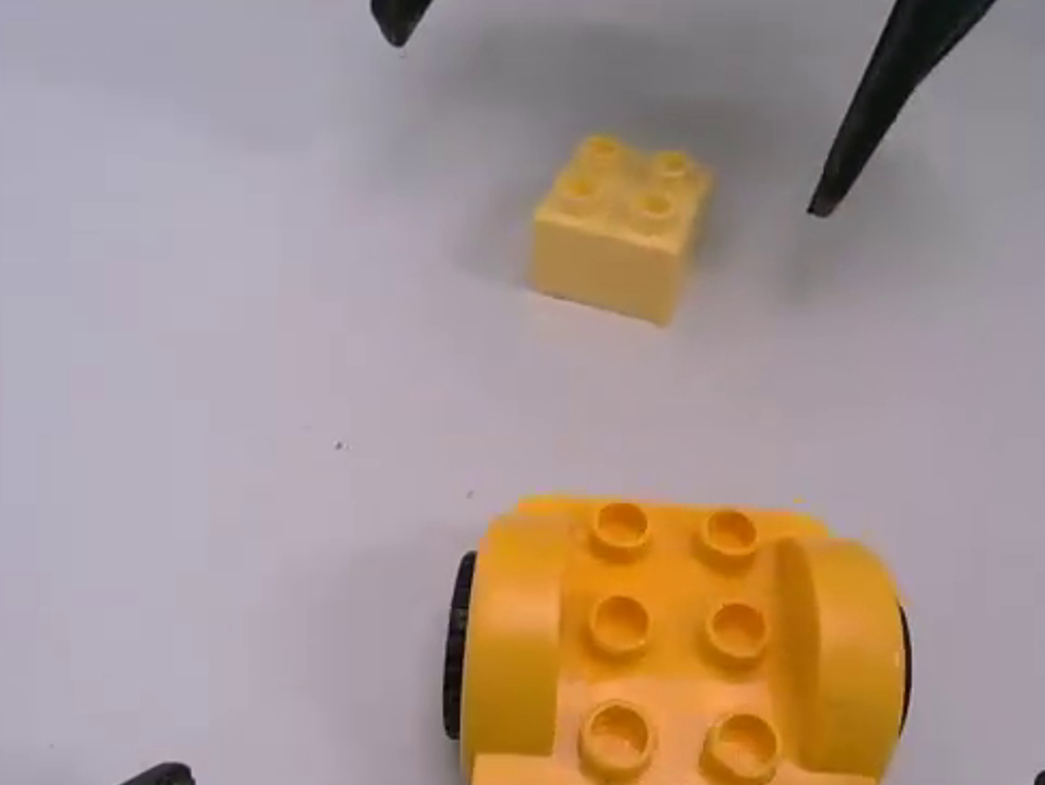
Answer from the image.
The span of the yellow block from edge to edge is 3 centimetres.
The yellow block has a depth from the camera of 17 centimetres.
